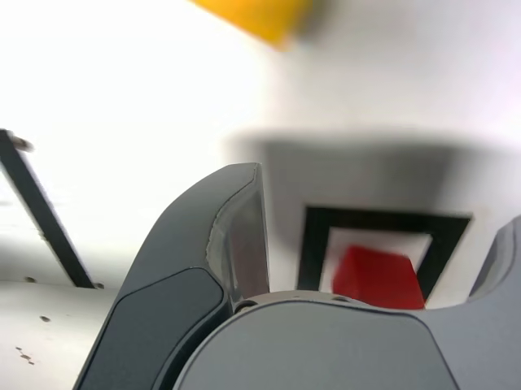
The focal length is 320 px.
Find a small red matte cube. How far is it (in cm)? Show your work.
Location: (377, 278)
Edges: (337, 269), (419, 287)
Apparent size = √((419 - 337)² + (287 - 269)²) = 84 px
Real size ≈ 5.0 cm
Depth = focal length × real size / apparent size = 320 × 5.0 / 84 = 19.0 cm
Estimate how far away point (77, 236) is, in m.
0.231
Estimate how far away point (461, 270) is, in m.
0.210
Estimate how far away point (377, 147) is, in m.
0.163
